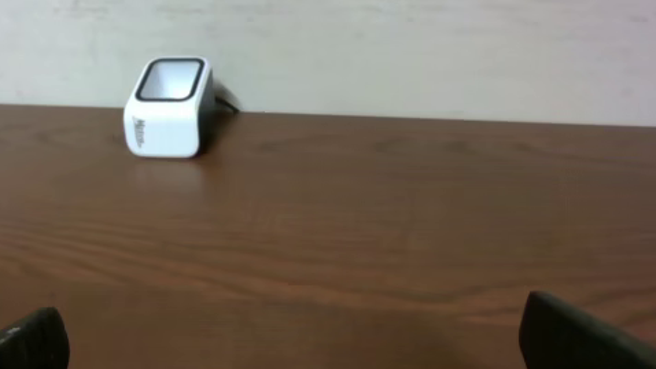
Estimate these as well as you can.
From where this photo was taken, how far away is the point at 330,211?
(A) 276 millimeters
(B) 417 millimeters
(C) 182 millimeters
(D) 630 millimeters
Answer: (B) 417 millimeters
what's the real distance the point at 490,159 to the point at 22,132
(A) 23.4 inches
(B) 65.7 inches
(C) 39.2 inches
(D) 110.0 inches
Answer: (A) 23.4 inches
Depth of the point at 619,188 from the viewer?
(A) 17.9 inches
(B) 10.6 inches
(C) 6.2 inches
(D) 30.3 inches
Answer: (A) 17.9 inches
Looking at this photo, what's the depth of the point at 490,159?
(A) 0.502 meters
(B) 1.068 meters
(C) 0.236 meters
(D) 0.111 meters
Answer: (A) 0.502 meters
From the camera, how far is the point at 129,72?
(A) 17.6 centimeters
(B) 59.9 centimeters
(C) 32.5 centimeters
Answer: (B) 59.9 centimeters
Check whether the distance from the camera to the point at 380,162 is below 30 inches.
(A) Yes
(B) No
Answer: (A) Yes
